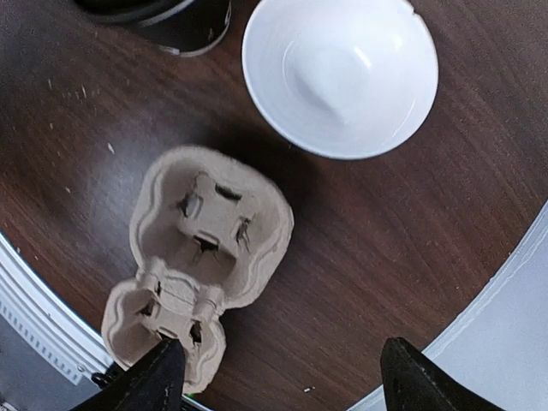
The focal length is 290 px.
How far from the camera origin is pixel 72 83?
203 mm

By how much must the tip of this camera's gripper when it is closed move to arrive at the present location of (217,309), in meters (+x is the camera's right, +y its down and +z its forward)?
(-0.046, 0.023, 0.109)

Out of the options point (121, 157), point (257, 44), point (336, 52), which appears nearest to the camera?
point (257, 44)

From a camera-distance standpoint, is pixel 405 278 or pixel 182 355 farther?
pixel 405 278

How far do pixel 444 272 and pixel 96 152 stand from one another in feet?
1.11

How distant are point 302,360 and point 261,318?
0.07 metres

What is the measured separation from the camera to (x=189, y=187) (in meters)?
0.22

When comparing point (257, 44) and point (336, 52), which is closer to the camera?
point (257, 44)

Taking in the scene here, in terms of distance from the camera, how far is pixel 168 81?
0.676 feet

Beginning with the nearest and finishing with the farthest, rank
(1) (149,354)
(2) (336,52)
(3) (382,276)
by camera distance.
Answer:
(1) (149,354)
(2) (336,52)
(3) (382,276)

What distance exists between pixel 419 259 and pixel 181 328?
0.753ft

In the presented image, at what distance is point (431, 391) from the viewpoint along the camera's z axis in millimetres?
56

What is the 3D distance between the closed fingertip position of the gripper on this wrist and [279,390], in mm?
230

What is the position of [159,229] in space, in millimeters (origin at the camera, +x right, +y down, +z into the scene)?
(-88, 19, 204)

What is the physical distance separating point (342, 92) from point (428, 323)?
0.24m

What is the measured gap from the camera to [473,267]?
243mm

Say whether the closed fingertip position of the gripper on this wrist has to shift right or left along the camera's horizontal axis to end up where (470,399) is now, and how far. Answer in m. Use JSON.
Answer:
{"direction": "right", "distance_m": 0.046}

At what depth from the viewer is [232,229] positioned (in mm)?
228

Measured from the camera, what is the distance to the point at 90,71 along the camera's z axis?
201 millimetres

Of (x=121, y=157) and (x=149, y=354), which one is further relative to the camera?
(x=121, y=157)

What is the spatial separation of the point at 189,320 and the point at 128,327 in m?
0.06

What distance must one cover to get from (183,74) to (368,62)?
0.462ft

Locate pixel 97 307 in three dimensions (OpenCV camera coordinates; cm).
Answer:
(-18.8, 10.8, 24.8)

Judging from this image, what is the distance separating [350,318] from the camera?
0.25 m

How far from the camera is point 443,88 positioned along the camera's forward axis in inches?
8.19

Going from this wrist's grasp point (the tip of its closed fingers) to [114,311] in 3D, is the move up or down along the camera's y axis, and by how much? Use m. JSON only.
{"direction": "down", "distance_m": 0.033}

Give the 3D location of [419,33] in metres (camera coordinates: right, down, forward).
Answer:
(0.087, -0.104, 0.142)
